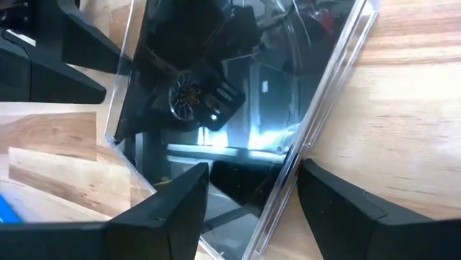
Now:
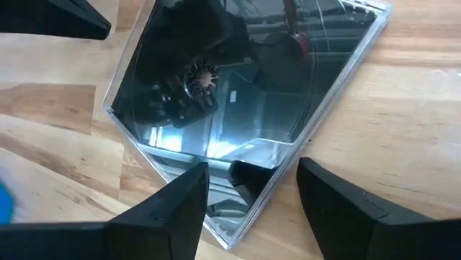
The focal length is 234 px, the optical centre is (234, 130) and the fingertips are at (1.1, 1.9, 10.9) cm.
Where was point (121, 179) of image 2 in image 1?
[131, 203]
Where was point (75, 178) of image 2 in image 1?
[86, 204]
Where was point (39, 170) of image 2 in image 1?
[51, 199]
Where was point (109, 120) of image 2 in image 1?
[111, 148]
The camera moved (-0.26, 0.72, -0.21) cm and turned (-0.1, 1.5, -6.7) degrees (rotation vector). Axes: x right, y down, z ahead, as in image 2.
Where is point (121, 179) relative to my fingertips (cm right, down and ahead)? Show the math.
In image 1: (131, 203)
Lens distortion: small
With the camera's turn undone = (131, 203) rotated by (0.1, -1.5, 6.7) degrees = (116, 190)
Shift in y = 190 - 179 = 11 px
Pixels from centre = 190 - 130 = 60 px
Depth = (focal length × move down - pixels from centre × move ahead) / shift = (234 × 0.72 - 60 × (-0.21)) / 11 = (168.48 - (-12.6)) / 11 = 181.08 / 11 = 16.5 cm
Right of the camera = (x - centre x) × depth / focal length = (121 - 234) × 16.5 / 234 = -8.0 cm
Down from the camera = (y - centre y) × depth / focal length = (179 - 130) × 16.5 / 234 = 3.5 cm
Offset = (right, down, depth) - fingertips = (-8.0, 3.5, 16.5) - (1.1, 1.9, 10.9) = (-9.1, 1.6, 5.6) cm
Between the fingers? no
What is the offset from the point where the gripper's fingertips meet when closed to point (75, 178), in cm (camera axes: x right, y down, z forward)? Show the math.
In image 1: (86, 204)
Lens distortion: small
With the camera's turn undone = (86, 204) rotated by (0.1, -1.5, 6.7) degrees = (70, 186)
Shift in y = 186 - 178 = 8 px, too small to triangulate
Depth by eye ≈ 19.0 cm
Right of the camera ≈ -13.2 cm
Down from the camera ≈ 3.9 cm
Offset = (right, down, depth) - fingertips = (-13.2, 3.9, 19.0) - (1.1, 1.9, 10.9) = (-14.3, 2.0, 8.1) cm
Between the fingers? no
